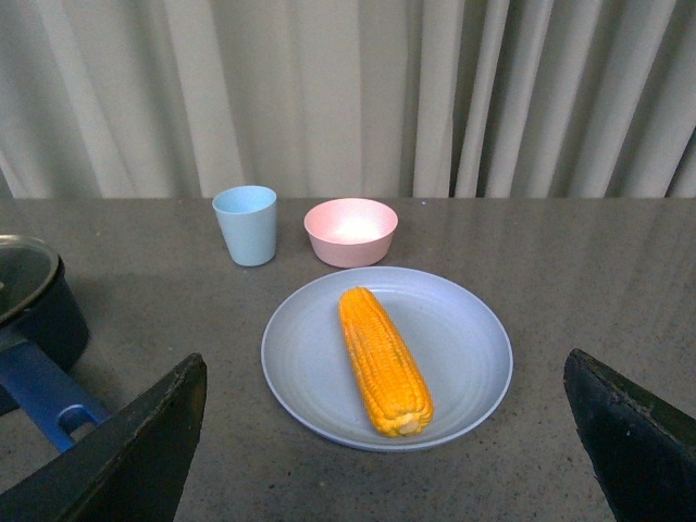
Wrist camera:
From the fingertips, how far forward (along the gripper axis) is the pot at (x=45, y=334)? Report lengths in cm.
Around 21.7 cm.
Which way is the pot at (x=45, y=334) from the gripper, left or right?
Left.
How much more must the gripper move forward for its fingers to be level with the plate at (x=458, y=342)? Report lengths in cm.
Around 25.7 cm.
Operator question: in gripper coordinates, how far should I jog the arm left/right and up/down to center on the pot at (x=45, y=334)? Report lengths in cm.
Left by 27.3 cm, down by 16.9 cm.
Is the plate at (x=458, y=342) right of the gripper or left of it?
Right.
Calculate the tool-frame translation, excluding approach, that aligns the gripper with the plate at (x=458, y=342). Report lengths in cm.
Right by 10.0 cm, down by 20.9 cm.
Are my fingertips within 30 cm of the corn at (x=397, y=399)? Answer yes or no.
Yes.
